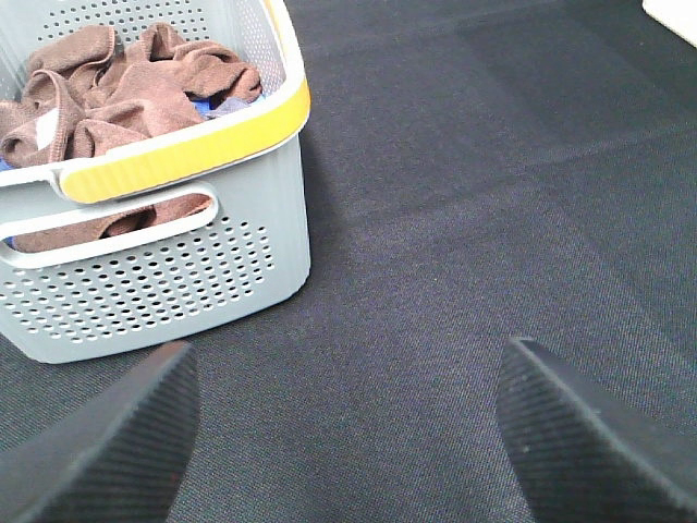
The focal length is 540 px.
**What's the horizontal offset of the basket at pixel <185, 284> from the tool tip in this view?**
Approximately 0.105 metres left.

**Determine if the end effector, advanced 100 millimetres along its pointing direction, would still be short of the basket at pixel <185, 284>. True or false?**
true

